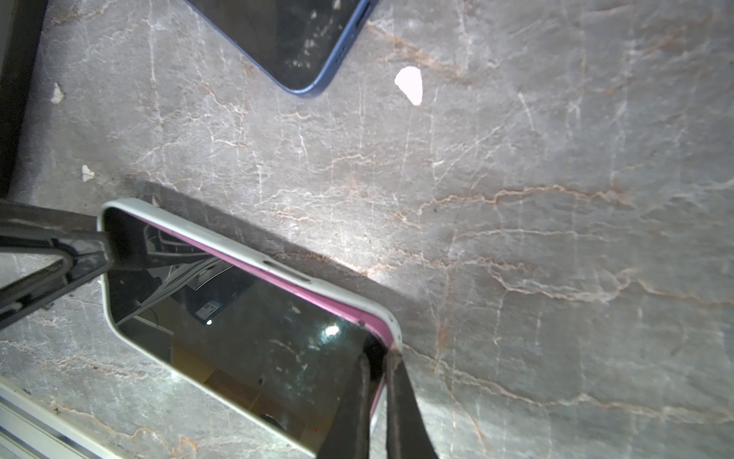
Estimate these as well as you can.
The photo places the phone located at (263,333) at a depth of 11.7 cm.
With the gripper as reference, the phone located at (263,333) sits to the left.
